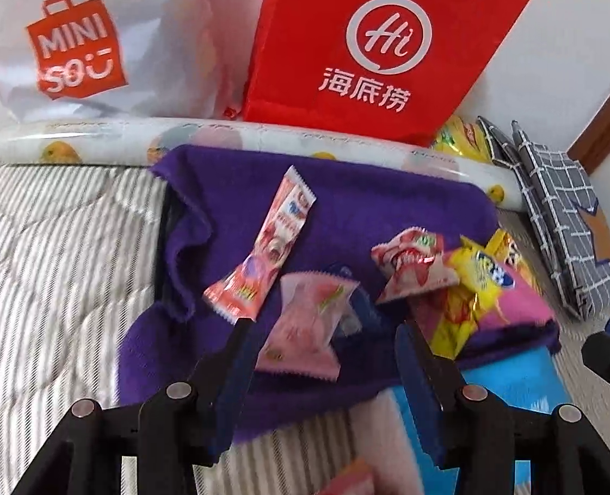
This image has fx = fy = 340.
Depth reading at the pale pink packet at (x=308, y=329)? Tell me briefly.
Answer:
I'd say 19.1 centimeters.
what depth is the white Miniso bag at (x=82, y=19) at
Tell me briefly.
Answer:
The white Miniso bag at (x=82, y=19) sits about 17.1 centimeters away.
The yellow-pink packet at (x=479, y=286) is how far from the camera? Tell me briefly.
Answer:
Approximately 21.4 centimeters.
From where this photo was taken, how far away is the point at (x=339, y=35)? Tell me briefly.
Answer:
About 26.2 centimeters.
